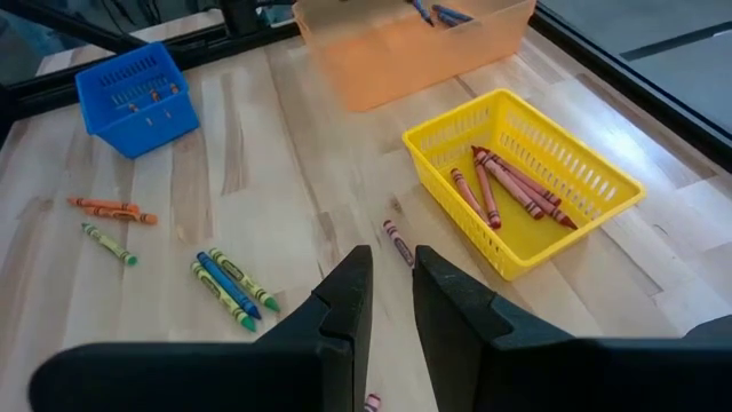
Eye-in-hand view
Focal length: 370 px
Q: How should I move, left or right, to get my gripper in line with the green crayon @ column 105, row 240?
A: Left, no doubt.
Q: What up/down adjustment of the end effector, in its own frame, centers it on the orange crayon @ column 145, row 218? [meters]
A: Shift 0.090 m down.
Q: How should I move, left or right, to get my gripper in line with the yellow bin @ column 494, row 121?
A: Right, no doubt.
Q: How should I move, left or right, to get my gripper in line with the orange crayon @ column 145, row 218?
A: Left, no doubt.
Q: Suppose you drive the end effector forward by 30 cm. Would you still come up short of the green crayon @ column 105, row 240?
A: No.
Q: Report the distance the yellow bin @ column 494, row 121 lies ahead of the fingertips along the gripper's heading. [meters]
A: 0.264 m in the pointing direction.
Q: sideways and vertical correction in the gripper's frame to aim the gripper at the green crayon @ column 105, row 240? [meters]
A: Shift 0.263 m left and 0.106 m down.
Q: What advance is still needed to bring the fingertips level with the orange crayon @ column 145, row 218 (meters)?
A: The orange crayon @ column 145, row 218 is 0.249 m ahead.
